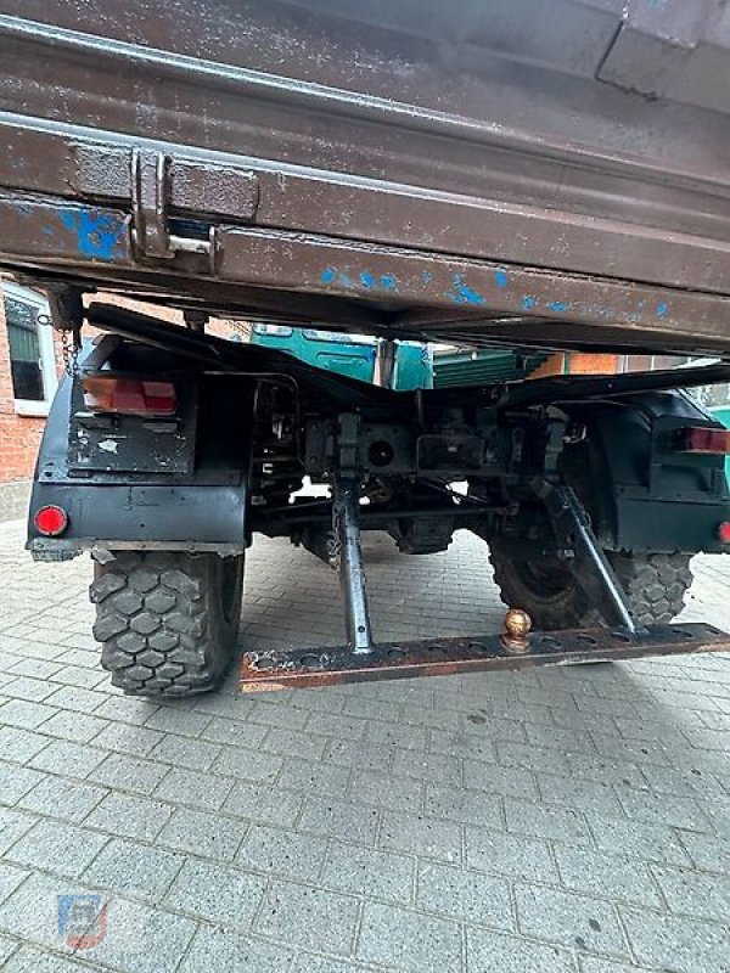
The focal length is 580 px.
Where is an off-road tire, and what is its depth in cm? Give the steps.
Location: (574, 605)
Opposite edges: (499, 588), (691, 583)
Apparent size = sqrt((691 - 499)^2 + (588 - 583)^2) = 192 px
Real size ≈ 60.1 cm
Depth = focal length * real size / apparent size = 580 * 60.1 / 192 = 181.6 cm
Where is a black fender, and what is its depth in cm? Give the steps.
Location: (149, 484)
Opposite edges: (29, 509), (248, 460)
Apparent size = sqrt((248 - 29)^2 + (509 - 460)^2) = 224 px
Real size ≈ 47.7 cm
Depth = focal length * real size / apparent size = 580 * 47.7 / 224 = 123.5 cm
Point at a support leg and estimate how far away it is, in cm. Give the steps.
Location: (351, 564)
Opposite edges: (341, 478), (360, 653)
Apparent size = sqrt((360 - 341)^2 + (653 - 478)^2) = 176 px
Real size ≈ 38.2 cm
Depth = focal length * real size / apparent size = 580 * 38.2 / 176 = 125.9 cm
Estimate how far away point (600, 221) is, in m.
0.761
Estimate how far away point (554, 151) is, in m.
0.737
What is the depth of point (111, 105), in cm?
64.6
